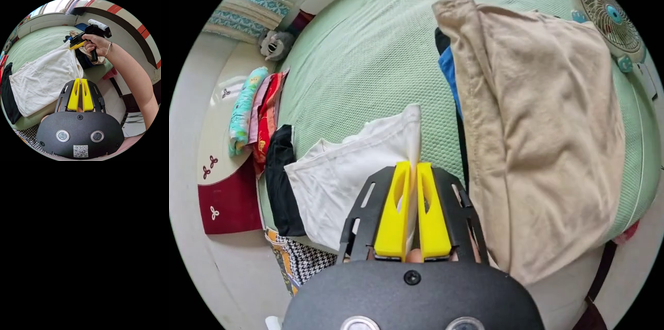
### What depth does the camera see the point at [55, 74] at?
approx. 24.0 cm

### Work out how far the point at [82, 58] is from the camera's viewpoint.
approx. 31.2 cm

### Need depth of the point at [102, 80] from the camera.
approx. 107.9 cm

